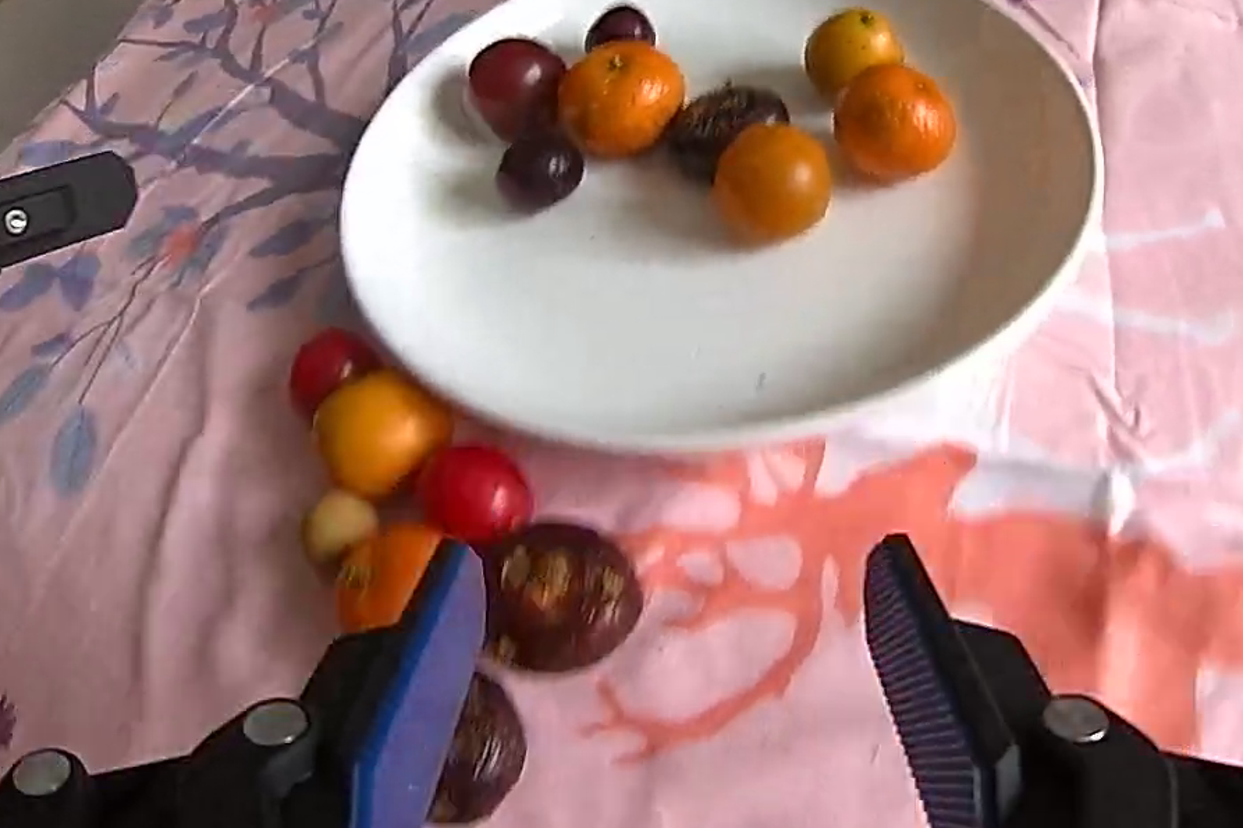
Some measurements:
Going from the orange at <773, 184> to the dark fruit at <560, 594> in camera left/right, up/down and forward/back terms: 56 mm to the left, 107 mm down and 55 mm back.
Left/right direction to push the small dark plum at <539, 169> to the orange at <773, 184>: right.
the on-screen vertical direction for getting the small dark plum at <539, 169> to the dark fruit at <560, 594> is down
